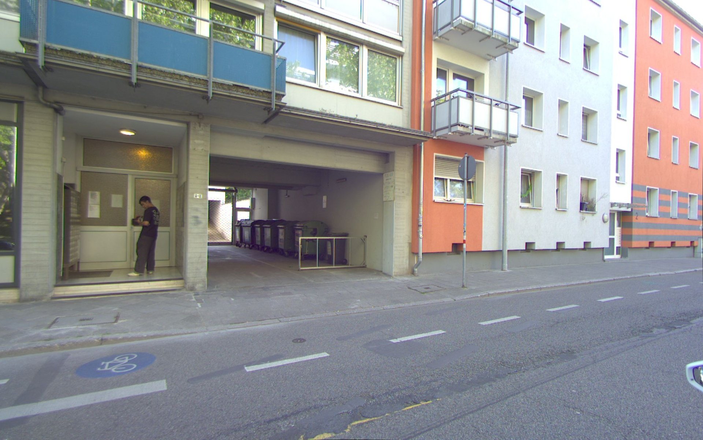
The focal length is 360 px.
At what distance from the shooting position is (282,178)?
13.8 metres

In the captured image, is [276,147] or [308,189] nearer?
[276,147]

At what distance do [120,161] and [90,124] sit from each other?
49.8 inches

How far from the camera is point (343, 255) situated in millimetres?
12775

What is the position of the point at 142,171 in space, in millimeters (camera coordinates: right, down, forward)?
(-5346, -1239, 9117)

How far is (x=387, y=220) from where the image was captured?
1025cm

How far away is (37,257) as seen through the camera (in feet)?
20.3

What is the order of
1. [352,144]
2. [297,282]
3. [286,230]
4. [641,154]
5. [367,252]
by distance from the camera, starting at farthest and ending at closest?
1. [641,154]
2. [286,230]
3. [367,252]
4. [352,144]
5. [297,282]

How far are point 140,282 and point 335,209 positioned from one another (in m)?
7.24

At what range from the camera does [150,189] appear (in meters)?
9.24

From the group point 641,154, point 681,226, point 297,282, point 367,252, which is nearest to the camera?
point 297,282

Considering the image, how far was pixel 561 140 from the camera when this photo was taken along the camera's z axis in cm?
1395

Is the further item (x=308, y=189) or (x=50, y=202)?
(x=308, y=189)

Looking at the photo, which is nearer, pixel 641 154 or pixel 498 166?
pixel 498 166

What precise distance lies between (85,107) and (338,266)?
277 inches

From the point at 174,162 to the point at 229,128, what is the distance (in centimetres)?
234

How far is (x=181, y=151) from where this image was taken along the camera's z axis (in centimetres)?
793

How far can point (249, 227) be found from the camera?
18.2m

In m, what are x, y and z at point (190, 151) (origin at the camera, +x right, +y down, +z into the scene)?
(-3.35, -1.39, 7.39)

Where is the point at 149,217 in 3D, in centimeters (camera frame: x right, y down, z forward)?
(-458, -11, 807)

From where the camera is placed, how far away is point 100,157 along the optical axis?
8.69m

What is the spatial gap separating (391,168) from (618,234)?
44.5 feet

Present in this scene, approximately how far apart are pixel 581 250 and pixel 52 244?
56.5ft
